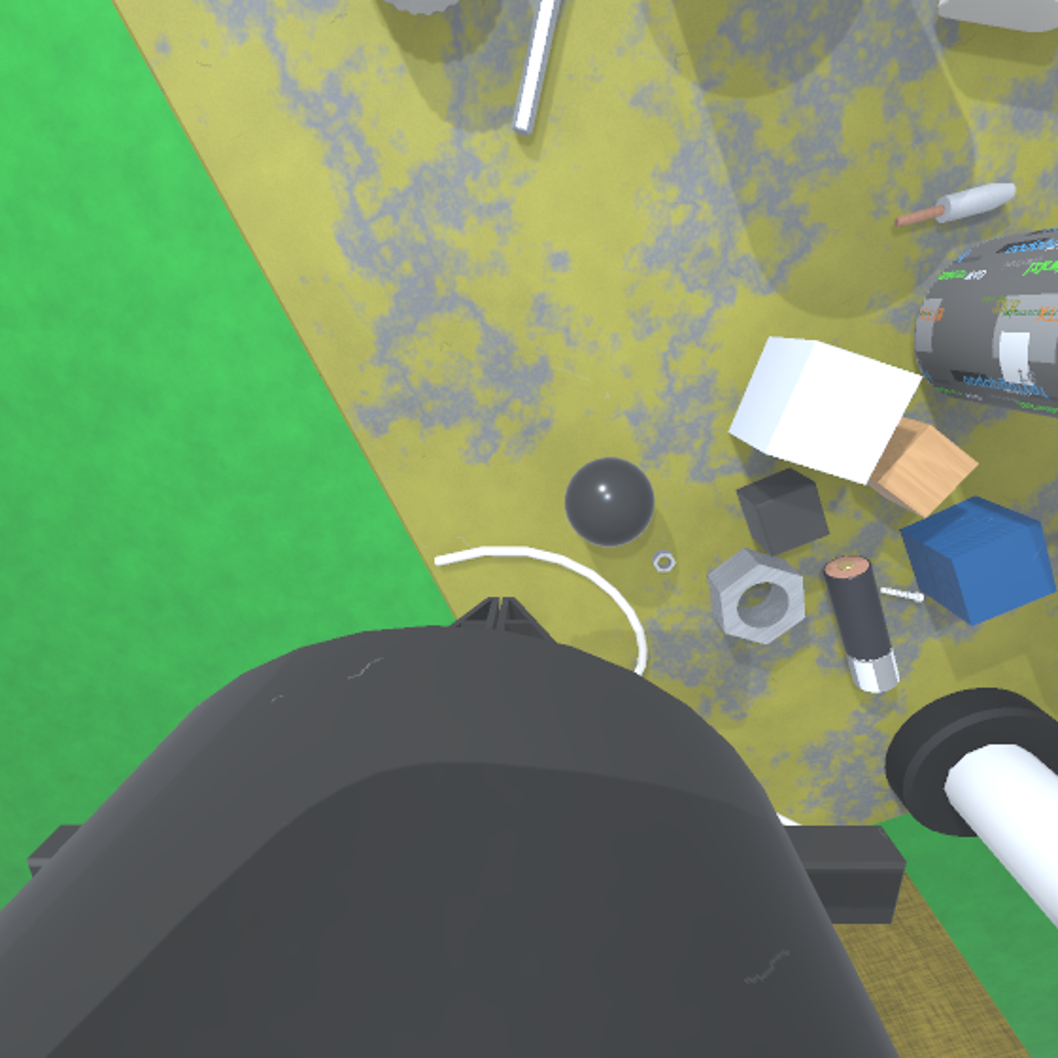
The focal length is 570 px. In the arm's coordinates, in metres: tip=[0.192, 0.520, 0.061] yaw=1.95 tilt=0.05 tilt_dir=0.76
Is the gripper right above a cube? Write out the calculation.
Cube: at (783, 511)
Going straight down, the gripper lands at: (515, 466)
Offset right in the image ≈ 0.118 m
Offset up in the image ≈ -0.016 m
Image right, in the arm's axes = (cos(yaw), sin(yaw)) = (cos(1.95), sin(1.95)) = (-0.370, 0.929)
Image up, in the arm's axes = (-sin(yaw), cos(yaw)) = (-0.929, -0.370)
Move = offset right × image right + offset up × image up = 0.118 × (-0.370, 0.929) + (-0.016) × (-0.929, -0.370) = (-0.029, 0.116) m
Target = tip + move = (0.192, 0.520) + (-0.029, 0.116) = (0.163, 0.636) m
Length of the move = √((-0.029)² + 0.116²) = 0.120 m
Lined up (within 0.02 m)? 0.120 ≥ 0.02, so no
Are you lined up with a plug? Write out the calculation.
Plug: at (962, 204)
Going straight down, the gripper lands at: (515, 466)
Offset right in the image ≈ 0.178 m
Offset up in the image ≈ 0.103 m
Image right, in the arm's axes = (cos(yaw), sin(yaw)) = (cos(1.95), sin(1.95)) = (-0.370, 0.929)
Image up, in the arm's axes = (-sin(yaw), cos(yaw)) = (-0.929, -0.370)
Move = offset right × image right + offset up × image up = 0.178 × (-0.370, 0.929) + 0.103 × (-0.929, -0.370) = (-0.162, 0.127) m
Target = tip + move = (0.192, 0.520) + (-0.162, 0.127) = (0.030, 0.647) m
Length of the move = √((-0.162)² + 0.127²) = 0.206 m
Lined up (within 0.02 m)? 0.206 ≥ 0.02, so no
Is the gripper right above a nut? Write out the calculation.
Nut: at (667, 565)
Going straight down, the gripper lands at: (515, 466)
Offset right in the image ≈ 0.074 m
Offset up in the image ≈ -0.051 m
Image right, in the arm's axes = (cos(yaw), sin(yaw)) = (cos(1.95), sin(1.95)) = (-0.370, 0.929)
Image up, in the arm's axes = (-sin(yaw), cos(yaw)) = (-0.929, -0.370)
Move = offset right × image right + offset up × image up = 0.074 × (-0.370, 0.929) + (-0.051) × (-0.929, -0.370) = (0.020, 0.088) m
Target = tip + move = (0.192, 0.520) + (0.020, 0.088) = (0.212, 0.608) m
Length of the move = √(0.020² + 0.088²) = 0.090 m
Lined up (within 0.02 m)? 0.090 ≥ 0.02, so no
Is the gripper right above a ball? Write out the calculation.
Ball: at (609, 501)
Going straight down, the gripper lands at: (515, 466)
Offset right in the image ≈ 0.040 m
Offset up in the image ≈ -0.005 m
Image right, in the arm's axes = (cos(yaw), sin(yaw)) = (cos(1.95), sin(1.95)) = (-0.370, 0.929)
Image up, in the arm's axes = (-sin(yaw), cos(yaw)) = (-0.929, -0.370)
Move = offset right × image right + offset up × image up = 0.040 × (-0.370, 0.929) + (-0.005) × (-0.929, -0.370) = (-0.010, 0.039) m
Target = tip + move = (0.192, 0.520) + (-0.010, 0.039) = (0.182, 0.559) m
Length of the move = √((-0.010)² + 0.039²) = 0.040 m
Lined up (within 0.02 m)? 0.040 ≥ 0.02, so no
